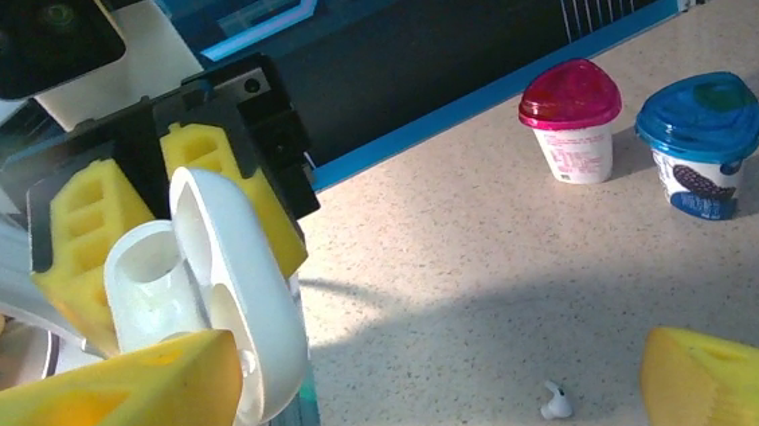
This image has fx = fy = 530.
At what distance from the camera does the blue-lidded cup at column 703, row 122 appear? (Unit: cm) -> Its depth is about 42.5 centimeters.
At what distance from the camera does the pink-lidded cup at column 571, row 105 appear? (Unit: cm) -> Its depth is about 50.6 centimeters.
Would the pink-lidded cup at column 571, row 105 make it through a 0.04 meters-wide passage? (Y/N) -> N
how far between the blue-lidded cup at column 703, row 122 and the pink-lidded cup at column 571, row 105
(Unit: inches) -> Roughly 4.7 inches.
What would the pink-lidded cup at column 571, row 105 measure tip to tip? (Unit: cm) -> It's 12.4 centimeters long.
